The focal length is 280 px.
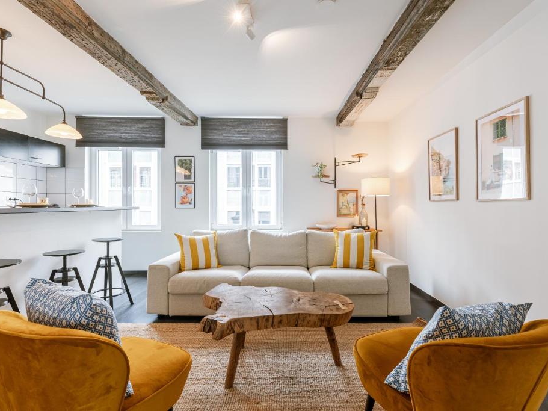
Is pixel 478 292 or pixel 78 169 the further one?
pixel 78 169

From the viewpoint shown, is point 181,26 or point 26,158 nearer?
point 181,26

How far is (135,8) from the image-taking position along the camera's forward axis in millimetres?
2064

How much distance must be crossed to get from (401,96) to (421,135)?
0.56 meters

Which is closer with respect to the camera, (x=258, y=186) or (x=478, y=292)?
(x=478, y=292)

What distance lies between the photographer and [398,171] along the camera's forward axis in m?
4.23

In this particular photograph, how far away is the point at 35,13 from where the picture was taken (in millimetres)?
1902

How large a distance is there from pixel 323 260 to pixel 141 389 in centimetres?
252

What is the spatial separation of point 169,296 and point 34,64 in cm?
273

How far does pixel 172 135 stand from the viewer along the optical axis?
4681mm

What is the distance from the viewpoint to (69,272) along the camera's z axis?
9.95 ft

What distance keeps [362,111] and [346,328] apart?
9.09 feet

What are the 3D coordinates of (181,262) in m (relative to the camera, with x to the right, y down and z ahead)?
(-1.01, 0.63, 3.11)

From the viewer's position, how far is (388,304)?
9.18ft

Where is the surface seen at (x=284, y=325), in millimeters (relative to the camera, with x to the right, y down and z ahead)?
(72, 773, 1810)

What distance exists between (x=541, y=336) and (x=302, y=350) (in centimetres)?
167

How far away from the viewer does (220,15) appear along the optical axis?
2.13 meters

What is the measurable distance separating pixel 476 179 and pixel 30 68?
4.63m

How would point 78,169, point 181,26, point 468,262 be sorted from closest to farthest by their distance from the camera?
1. point 181,26
2. point 468,262
3. point 78,169

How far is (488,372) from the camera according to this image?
2.83 ft

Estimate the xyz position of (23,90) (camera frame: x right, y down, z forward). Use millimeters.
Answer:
(-3154, -1447, 3614)

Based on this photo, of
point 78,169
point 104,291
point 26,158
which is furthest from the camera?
point 78,169

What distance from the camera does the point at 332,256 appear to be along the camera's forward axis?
3.40 m
